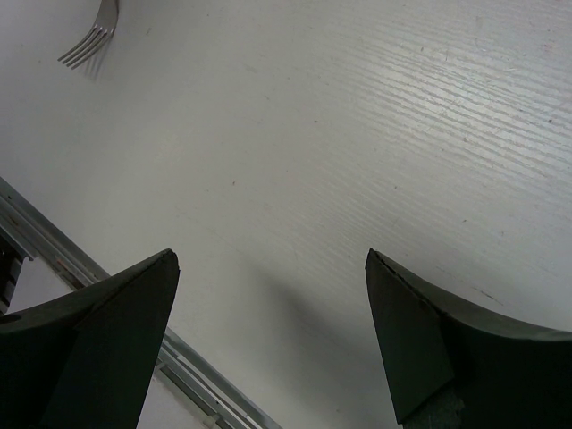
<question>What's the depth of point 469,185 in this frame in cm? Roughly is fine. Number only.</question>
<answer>19</answer>
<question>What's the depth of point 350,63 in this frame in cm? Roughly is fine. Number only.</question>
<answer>21</answer>
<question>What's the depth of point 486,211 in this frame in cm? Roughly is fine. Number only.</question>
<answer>18</answer>
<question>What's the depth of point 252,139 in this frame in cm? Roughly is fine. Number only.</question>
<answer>24</answer>
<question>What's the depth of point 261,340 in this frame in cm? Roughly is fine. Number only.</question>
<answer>25</answer>
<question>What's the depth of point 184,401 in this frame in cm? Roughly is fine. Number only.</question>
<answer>28</answer>
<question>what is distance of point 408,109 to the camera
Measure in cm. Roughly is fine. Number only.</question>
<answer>20</answer>
